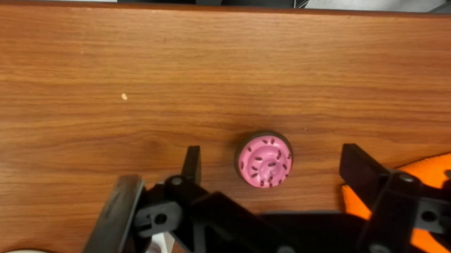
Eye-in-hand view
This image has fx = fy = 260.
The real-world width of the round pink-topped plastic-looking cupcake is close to 50 mm.
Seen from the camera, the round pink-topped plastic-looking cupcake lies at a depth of 215 mm.
